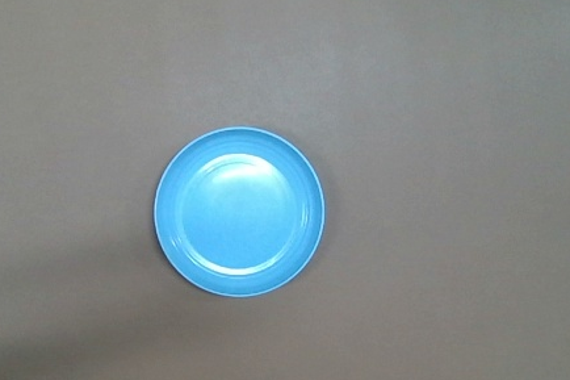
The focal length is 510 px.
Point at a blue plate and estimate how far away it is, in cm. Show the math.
Position in the image: (241, 197)
Edge pixels: (179, 271), (299, 151)
Size in pixels = √((299 - 179)² + (271 - 151)²) = 170 px
Real size ≈ 19.6 cm
Depth = focal length × real size / size in pixels = 510 × 19.6 / 170 = 58.8 cm
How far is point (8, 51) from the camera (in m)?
0.57
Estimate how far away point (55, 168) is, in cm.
59.5
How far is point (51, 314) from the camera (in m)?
0.62
